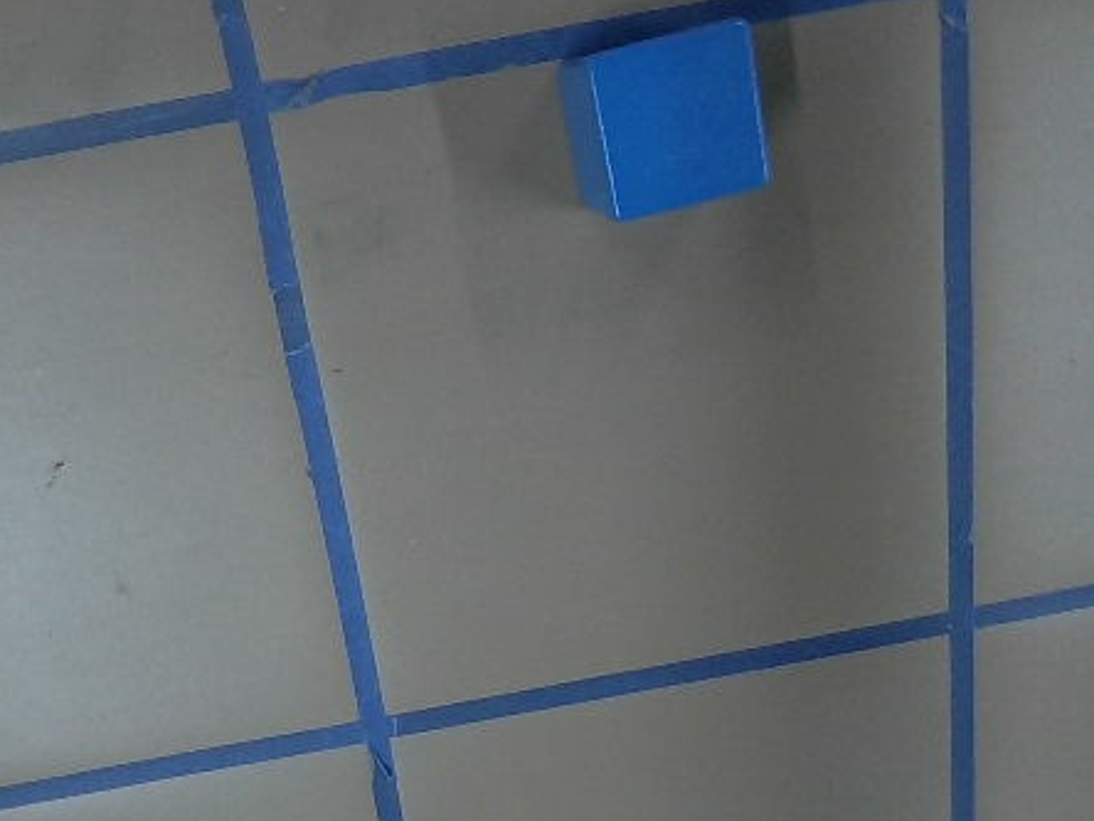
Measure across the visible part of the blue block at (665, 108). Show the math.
Real span: about 4.9 cm
Edge pixels: (648, 40), (689, 203)
Span in pixels = sqrt((689 - 648)^2 + (203 - 40)^2) = 168 px
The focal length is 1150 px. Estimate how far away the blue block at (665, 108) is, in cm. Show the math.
Distance from the camera = focal length * real span / span in pixels = 1150 * 4.9 / 168 = 33.5 cm
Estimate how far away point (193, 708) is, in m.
0.450
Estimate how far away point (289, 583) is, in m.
0.435
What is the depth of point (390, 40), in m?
0.377
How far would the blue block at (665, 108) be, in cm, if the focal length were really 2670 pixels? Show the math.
Distance from the camera = focal length * real span / span in pixels = 2670 * 4.9 / 168 = 77.9 cm
